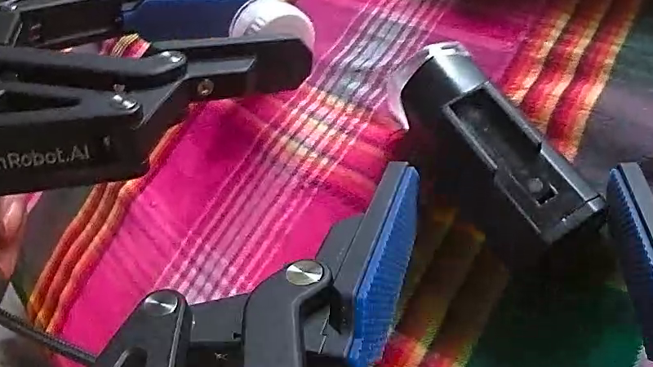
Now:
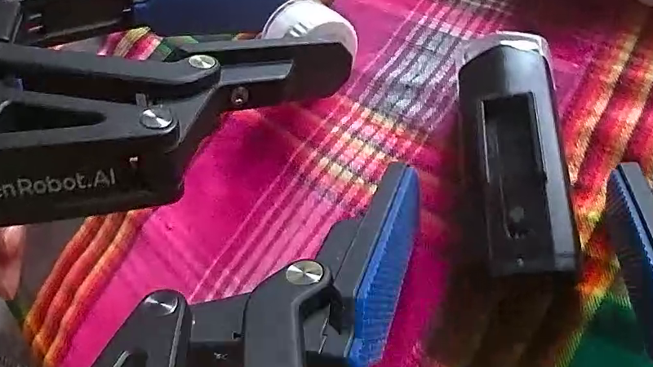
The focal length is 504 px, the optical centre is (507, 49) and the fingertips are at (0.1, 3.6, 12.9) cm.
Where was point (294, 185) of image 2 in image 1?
[257, 162]
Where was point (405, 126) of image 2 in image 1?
[354, 105]
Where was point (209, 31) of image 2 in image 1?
[191, 36]
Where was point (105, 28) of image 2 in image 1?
[98, 35]
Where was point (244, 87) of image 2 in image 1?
[210, 79]
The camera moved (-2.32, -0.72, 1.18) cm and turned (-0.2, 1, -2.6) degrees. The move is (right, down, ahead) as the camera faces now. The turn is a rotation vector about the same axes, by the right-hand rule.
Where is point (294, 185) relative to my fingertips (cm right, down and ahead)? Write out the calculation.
Same point in image 1: (257, 162)
Lens distortion: too large to triangulate
Depth by eye ~ 13.4 cm
Right of the camera ~ -6.2 cm
Down from the camera ~ 4.0 cm
Offset = (right, down, depth) - fingertips = (-6.2, 4.0, 13.4) - (0.1, 3.6, 12.9) = (-6.3, 0.4, 0.5) cm
Between the fingers? no
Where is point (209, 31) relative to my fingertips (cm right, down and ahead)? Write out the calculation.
Same point in image 1: (191, 36)
Lens distortion: too large to triangulate
Depth by eye ~ 15.5 cm
Right of the camera ~ -10.5 cm
Down from the camera ~ -0.7 cm
Offset = (right, down, depth) - fingertips = (-10.5, -0.7, 15.5) - (0.1, 3.6, 12.9) = (-10.6, -4.3, 2.6) cm
Between the fingers? no
